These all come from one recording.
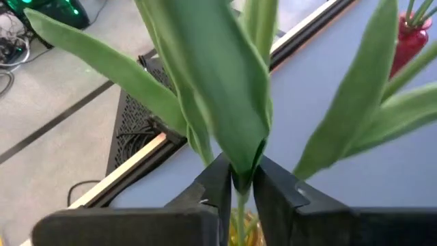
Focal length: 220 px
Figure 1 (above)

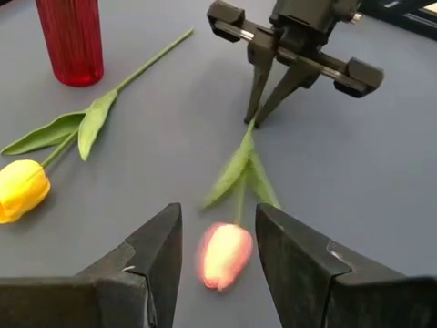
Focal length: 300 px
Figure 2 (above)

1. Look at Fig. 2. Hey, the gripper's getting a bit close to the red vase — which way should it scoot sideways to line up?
Left.
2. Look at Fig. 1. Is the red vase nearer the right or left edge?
Right.
